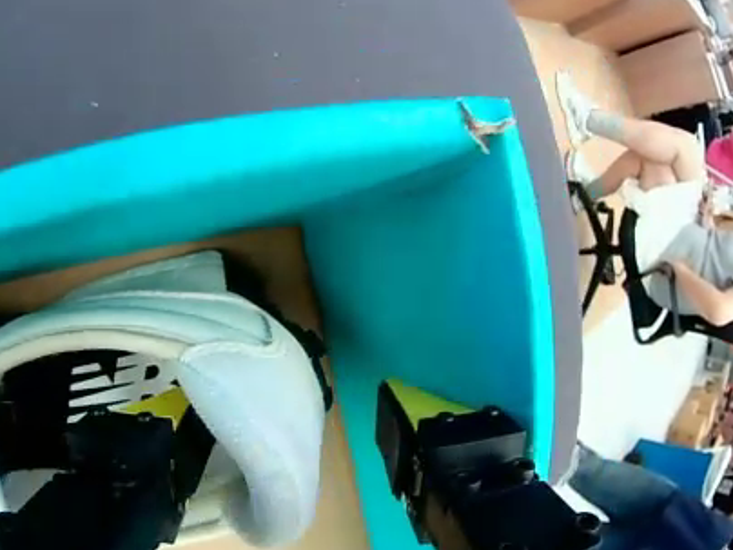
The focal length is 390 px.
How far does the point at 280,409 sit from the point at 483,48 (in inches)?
11.04

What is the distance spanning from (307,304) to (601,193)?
156.4 centimetres

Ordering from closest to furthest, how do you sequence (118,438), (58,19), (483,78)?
(118,438)
(58,19)
(483,78)

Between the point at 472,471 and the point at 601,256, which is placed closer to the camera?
the point at 472,471

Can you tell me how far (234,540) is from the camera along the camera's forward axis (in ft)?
0.60

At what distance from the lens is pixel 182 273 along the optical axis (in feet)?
0.47

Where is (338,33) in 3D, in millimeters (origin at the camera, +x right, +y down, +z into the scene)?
(-12, -140, 193)

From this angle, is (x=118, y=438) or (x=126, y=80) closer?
(x=118, y=438)

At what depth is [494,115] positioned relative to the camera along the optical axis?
0.06 metres

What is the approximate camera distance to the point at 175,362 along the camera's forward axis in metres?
0.08

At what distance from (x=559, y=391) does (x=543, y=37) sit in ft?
5.72

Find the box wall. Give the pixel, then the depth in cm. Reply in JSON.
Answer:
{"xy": [427, 209], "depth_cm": 9.2}

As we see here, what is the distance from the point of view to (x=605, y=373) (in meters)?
1.81

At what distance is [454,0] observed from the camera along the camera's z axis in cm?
23.3

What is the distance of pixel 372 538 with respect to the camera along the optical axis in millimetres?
216

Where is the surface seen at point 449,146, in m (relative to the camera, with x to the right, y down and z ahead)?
(0.015, -0.022, 0.063)

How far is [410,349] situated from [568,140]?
1.74 m

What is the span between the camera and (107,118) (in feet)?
0.47
